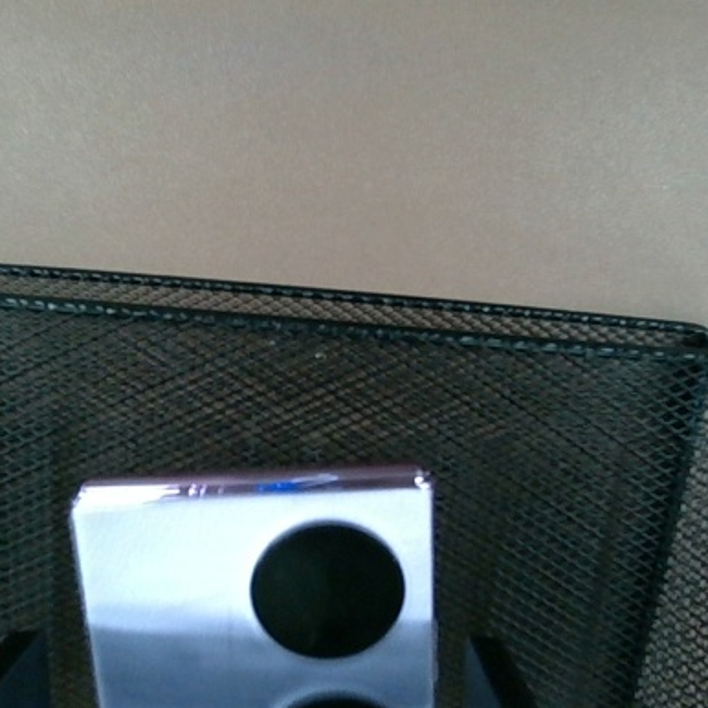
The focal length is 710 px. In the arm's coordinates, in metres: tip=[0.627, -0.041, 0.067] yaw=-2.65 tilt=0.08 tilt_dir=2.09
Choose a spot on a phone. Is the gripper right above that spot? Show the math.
Phone: at (261, 661)
Going straight down, the gripper lands at: (262, 653)
Gap right in the picture ≈ 0.001 m
Gap up in the picture ≈ 0.014 m
Picture right, in the arm's axes = (cos(yaw), sin(yaw)) = (cos(-2.65), sin(-2.65)) = (-0.882, -0.472)
Picture up, in the arm's axes = (-sin(yaw), cos(yaw)) = (0.472, -0.882)
Move = gap right × picture right + gap up × picture up = 0.001 × (-0.882, -0.472) + 0.014 × (0.472, -0.882) = (0.006, -0.013) m
New position = tip + move = (0.627, -0.041) + (0.006, -0.013) = (0.633, -0.054) m
Length of the move = √(0.006² + (-0.013)²) = 0.014 m
Lined up (within 0.02 m)? 0.014 < 0.02, so yes
